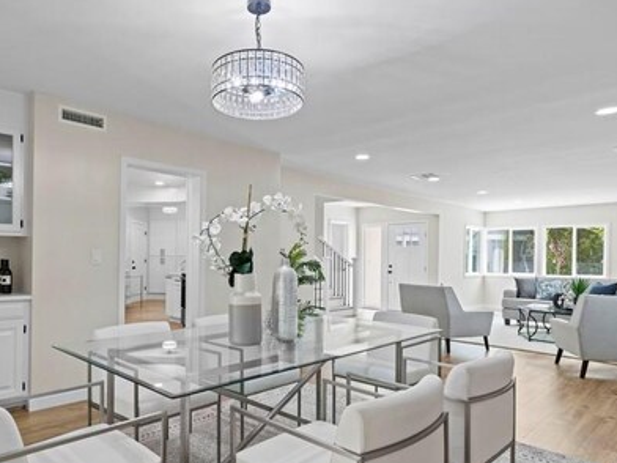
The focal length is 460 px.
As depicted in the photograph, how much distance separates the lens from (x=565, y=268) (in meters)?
10.9

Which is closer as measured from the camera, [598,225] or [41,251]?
[41,251]

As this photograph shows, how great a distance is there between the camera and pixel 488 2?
2391mm

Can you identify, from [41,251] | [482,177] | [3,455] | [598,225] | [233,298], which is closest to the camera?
[3,455]

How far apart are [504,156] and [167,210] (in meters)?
7.42

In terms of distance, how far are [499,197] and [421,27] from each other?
749cm

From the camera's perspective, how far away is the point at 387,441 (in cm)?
138

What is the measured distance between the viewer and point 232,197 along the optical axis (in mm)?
4973

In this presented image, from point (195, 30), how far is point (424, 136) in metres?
2.94

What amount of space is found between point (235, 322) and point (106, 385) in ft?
2.38

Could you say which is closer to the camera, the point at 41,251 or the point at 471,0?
the point at 471,0

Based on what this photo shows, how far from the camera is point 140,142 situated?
4.15 m

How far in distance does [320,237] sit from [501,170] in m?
2.89

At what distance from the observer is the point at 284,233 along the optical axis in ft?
21.8

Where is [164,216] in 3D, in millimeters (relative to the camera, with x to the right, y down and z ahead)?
(-3568, -352, 10951)

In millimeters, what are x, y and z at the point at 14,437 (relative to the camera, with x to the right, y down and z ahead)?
(-863, 603, 1213)

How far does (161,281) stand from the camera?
10.9m

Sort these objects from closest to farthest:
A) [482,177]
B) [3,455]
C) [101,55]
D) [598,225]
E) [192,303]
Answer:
[3,455]
[101,55]
[192,303]
[482,177]
[598,225]

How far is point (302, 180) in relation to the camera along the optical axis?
6.92m

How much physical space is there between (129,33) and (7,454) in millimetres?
2238

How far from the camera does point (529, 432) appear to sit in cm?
332

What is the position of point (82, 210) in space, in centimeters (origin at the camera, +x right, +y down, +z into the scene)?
(-191, -18, 368)
